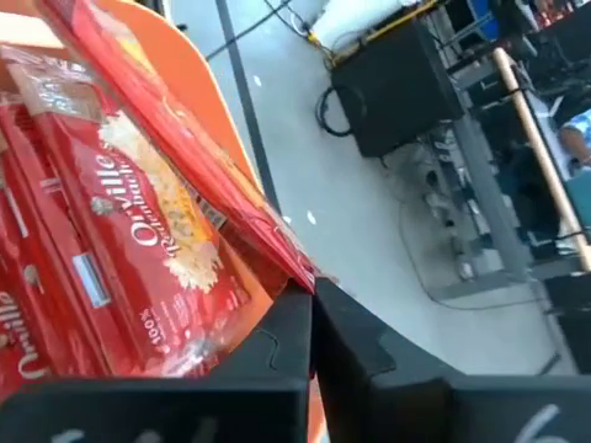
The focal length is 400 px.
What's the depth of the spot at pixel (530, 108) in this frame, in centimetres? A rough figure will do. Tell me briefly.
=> The range from the camera to the spot at pixel (530, 108) is 200 cm.
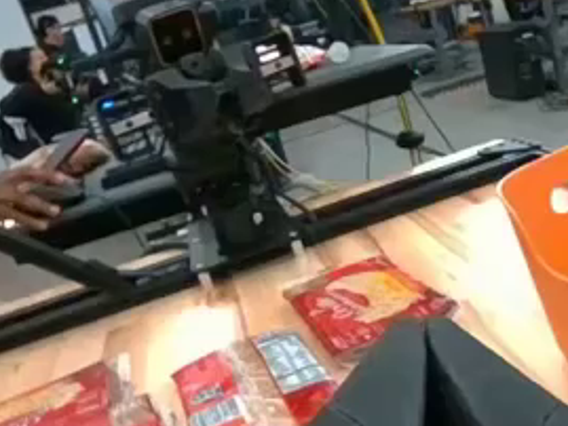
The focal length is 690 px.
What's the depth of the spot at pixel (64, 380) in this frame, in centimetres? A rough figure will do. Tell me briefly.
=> The range from the camera to the spot at pixel (64, 380) is 62 cm.
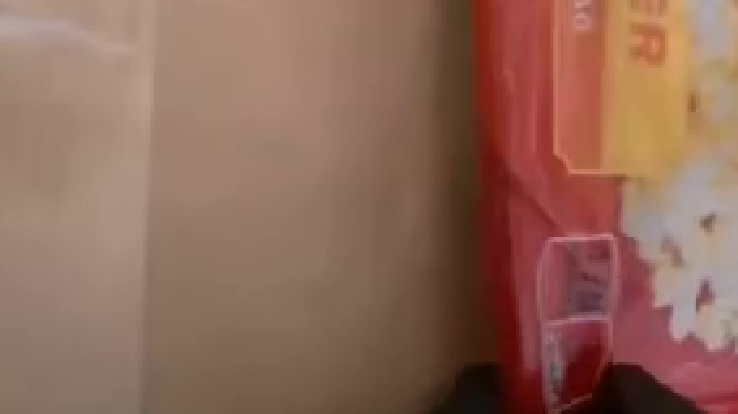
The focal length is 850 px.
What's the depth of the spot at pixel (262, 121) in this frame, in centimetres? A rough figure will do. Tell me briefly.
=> The range from the camera to the spot at pixel (262, 121) is 9 cm.
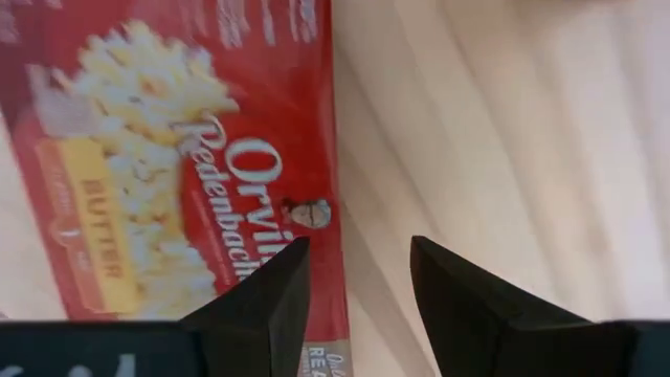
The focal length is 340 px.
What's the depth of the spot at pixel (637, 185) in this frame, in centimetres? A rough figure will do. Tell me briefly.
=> The range from the camera to the spot at pixel (637, 185) is 14 cm.
